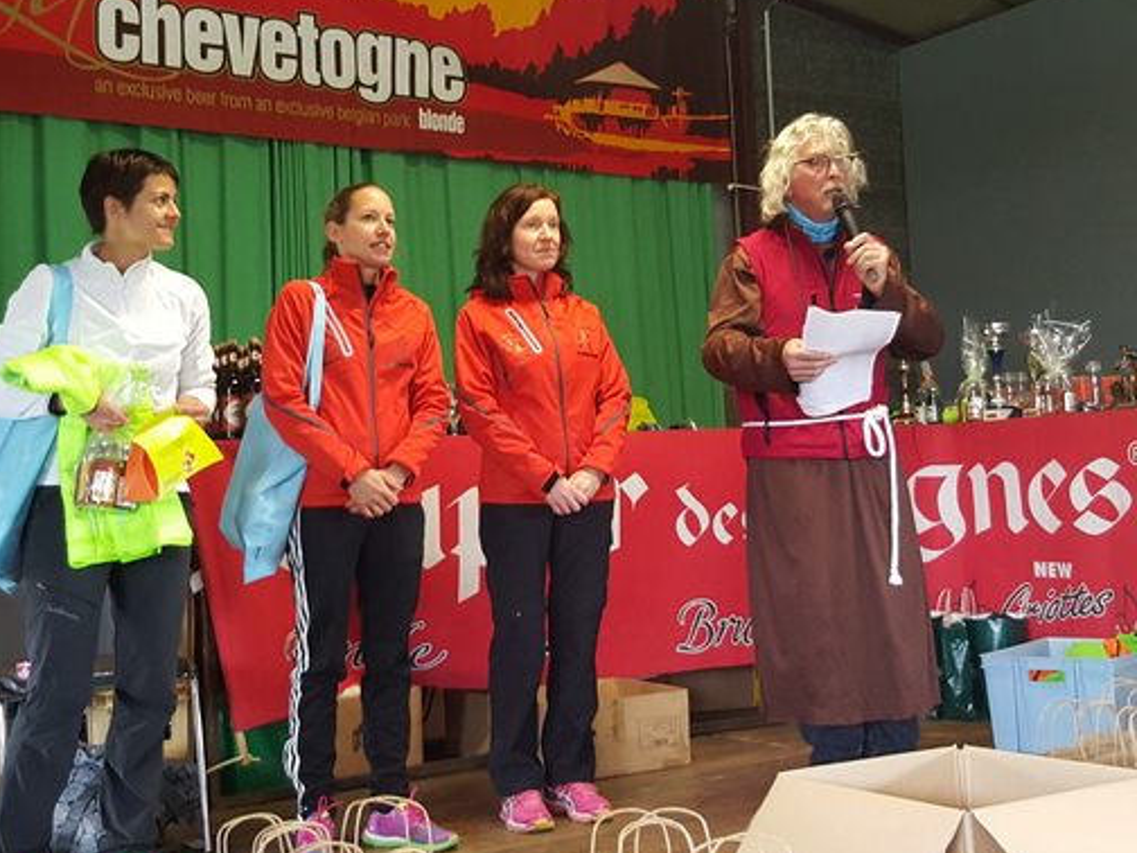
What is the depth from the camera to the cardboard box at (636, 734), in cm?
381.4
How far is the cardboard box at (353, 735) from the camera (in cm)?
374.2
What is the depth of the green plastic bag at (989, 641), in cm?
423.8
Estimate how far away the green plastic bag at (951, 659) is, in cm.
436.7
